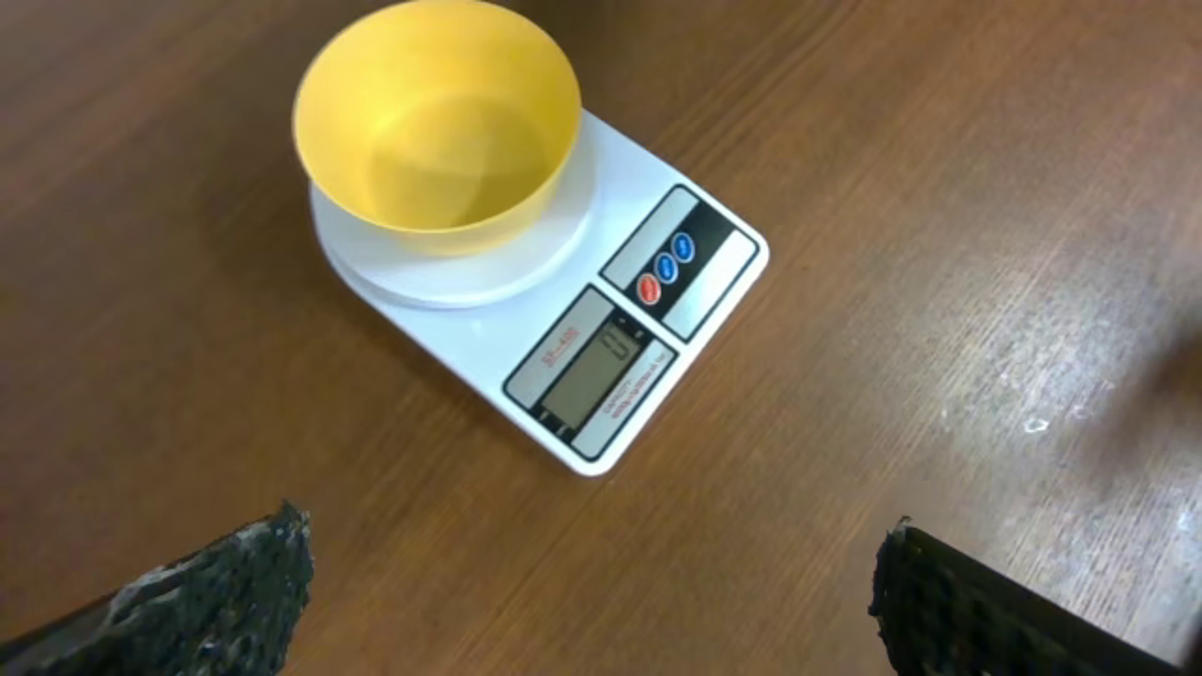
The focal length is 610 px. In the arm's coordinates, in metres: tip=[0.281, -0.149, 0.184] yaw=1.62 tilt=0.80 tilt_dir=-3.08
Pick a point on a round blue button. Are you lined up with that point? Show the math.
Round blue button: pixel (682, 243)
Going straight down, the gripper lands at: (603, 558)
Error right in the picture ≈ 0.039 m
Error up in the picture ≈ 0.151 m
Picture right, in the arm's axes = (cos(yaw), sin(yaw)) = (cos(1.62), sin(1.62)) = (-0.049, 0.999)
Picture up, in the arm's axes = (-sin(yaw), cos(yaw)) = (-0.999, -0.049)
Move = error right × picture right + error up × picture up = 0.039 × (-0.049, 0.999) + 0.151 × (-0.999, -0.049) = (-0.153, 0.032) m
Goal = tip + move = (0.281, -0.149) + (-0.153, 0.032) = (0.128, -0.117) m
Distance to move = √((-0.153)² + 0.032²) = 0.156 m
Lined up (within 0.02 m)? 0.156 ≥ 0.02, so no
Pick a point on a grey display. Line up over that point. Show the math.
Grey display: pixel (603, 363)
Going straight down, the gripper lands at: (603, 558)
Error right in the picture ≈ -0.001 m
Error up in the picture ≈ 0.088 m
Picture right, in the arm's axes = (cos(yaw), sin(yaw)) = (cos(1.62), sin(1.62)) = (-0.049, 0.999)
Picture up, in the arm's axes = (-sin(yaw), cos(yaw)) = (-0.999, -0.049)
Move = error right × picture right + error up × picture up = -0.001 × (-0.049, 0.999) + 0.088 × (-0.999, -0.049) = (-0.088, -0.005) m
Goal = tip + move = (0.281, -0.149) + (-0.088, -0.005) = (0.193, -0.154) m
Distance to move = √((-0.088)² + (-0.005)²) = 0.088 m
Lined up to begin with (within 0.02 m)? 0.088 ≥ 0.02, so no
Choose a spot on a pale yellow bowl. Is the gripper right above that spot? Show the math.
Pale yellow bowl: pixel (436, 115)
Going straight down, the gripper lands at: (603, 558)
Error right in the picture ≈ -0.085 m
Error up in the picture ≈ 0.208 m
Picture right, in the arm's axes = (cos(yaw), sin(yaw)) = (cos(1.62), sin(1.62)) = (-0.049, 0.999)
Picture up, in the arm's axes = (-sin(yaw), cos(yaw)) = (-0.999, -0.049)
Move = error right × picture right + error up × picture up = -0.085 × (-0.049, 0.999) + 0.208 × (-0.999, -0.049) = (-0.204, -0.095) m
Goal = tip + move = (0.281, -0.149) + (-0.204, -0.095) = (0.077, -0.244) m
Distance to move = √((-0.204)² + (-0.095)²) = 0.225 m
Lined up (within 0.02 m)? 0.225 ≥ 0.02, so no
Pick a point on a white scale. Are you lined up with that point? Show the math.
White scale: pixel (570, 320)
Going straight down, the gripper lands at: (603, 558)
Error right in the picture ≈ -0.017 m
Error up in the picture ≈ 0.108 m
Picture right, in the arm's axes = (cos(yaw), sin(yaw)) = (cos(1.62), sin(1.62)) = (-0.049, 0.999)
Picture up, in the arm's axes = (-sin(yaw), cos(yaw)) = (-0.999, -0.049)
Move = error right × picture right + error up × picture up = -0.017 × (-0.049, 0.999) + 0.108 × (-0.999, -0.049) = (-0.107, -0.022) m
Goal = tip + move = (0.281, -0.149) + (-0.107, -0.022) = (0.174, -0.171) m
Distance to move = √((-0.107)² + (-0.022)²) = 0.109 m
Lined up (within 0.02 m)? 0.109 ≥ 0.02, so no
